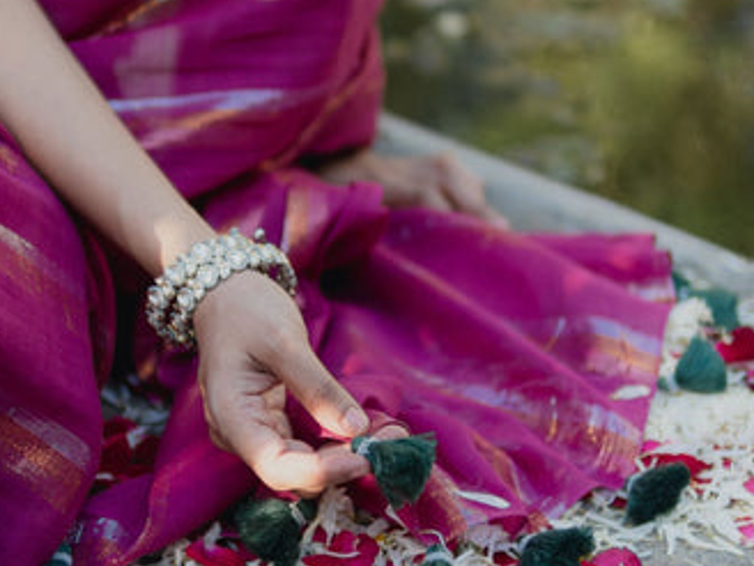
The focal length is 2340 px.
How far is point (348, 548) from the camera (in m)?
1.197
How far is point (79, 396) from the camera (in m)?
1.178
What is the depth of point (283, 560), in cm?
117.9
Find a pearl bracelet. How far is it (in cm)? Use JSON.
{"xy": [208, 277], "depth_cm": 117.0}
